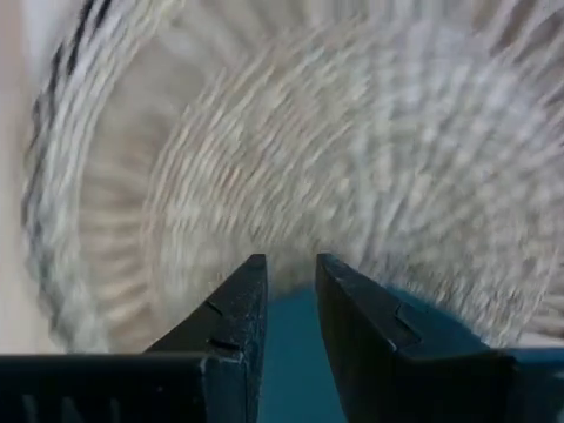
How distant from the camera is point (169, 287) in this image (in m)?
0.227

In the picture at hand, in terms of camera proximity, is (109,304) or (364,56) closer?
(364,56)

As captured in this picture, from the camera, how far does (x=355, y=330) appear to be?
0.075 metres

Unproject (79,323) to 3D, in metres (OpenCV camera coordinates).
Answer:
(-0.125, 0.069, 0.229)

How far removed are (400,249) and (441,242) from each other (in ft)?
0.085

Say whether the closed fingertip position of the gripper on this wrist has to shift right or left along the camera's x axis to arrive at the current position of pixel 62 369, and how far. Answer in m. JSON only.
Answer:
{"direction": "left", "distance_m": 0.024}

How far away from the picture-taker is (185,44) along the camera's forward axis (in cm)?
18.7

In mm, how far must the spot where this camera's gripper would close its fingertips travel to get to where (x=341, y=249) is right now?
124

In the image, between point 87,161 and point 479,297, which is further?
point 479,297

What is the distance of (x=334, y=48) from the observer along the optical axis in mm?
195

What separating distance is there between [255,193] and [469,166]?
0.124 metres

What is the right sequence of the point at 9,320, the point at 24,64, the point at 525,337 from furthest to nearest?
1. the point at 525,337
2. the point at 9,320
3. the point at 24,64

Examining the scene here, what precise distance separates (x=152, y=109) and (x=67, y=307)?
131mm

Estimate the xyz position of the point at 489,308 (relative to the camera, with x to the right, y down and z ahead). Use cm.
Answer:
(13.4, 6.3, 25.4)

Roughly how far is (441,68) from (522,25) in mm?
47

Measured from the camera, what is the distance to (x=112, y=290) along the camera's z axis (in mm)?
224

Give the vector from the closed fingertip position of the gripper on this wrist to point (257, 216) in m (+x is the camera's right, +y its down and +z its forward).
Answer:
(-0.019, -0.015, 0.109)

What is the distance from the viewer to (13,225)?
20.8 cm

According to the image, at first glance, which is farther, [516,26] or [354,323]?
[516,26]

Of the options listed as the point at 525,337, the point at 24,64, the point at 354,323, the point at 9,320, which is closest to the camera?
the point at 354,323

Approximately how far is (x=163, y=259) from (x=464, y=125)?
187 mm

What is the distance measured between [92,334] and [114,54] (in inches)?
6.52

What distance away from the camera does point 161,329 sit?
235 millimetres

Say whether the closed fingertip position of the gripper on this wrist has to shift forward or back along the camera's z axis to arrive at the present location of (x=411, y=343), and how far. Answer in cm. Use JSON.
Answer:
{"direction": "back", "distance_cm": 4.9}

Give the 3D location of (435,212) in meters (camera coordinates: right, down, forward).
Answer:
(0.090, 0.000, 0.231)

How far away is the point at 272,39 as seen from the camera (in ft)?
0.622

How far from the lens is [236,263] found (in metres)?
0.226
